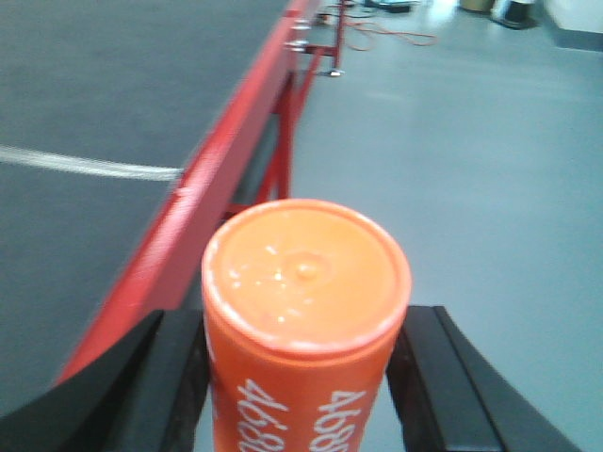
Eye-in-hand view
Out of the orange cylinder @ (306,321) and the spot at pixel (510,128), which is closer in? orange cylinder @ (306,321)
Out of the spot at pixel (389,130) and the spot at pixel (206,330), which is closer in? spot at pixel (206,330)
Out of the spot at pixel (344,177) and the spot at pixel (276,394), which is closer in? spot at pixel (276,394)
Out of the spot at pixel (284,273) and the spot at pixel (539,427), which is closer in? spot at pixel (539,427)
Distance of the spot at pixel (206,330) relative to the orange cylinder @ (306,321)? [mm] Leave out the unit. 25
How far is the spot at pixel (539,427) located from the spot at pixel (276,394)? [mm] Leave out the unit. 47
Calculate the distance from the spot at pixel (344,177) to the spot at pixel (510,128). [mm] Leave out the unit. 907
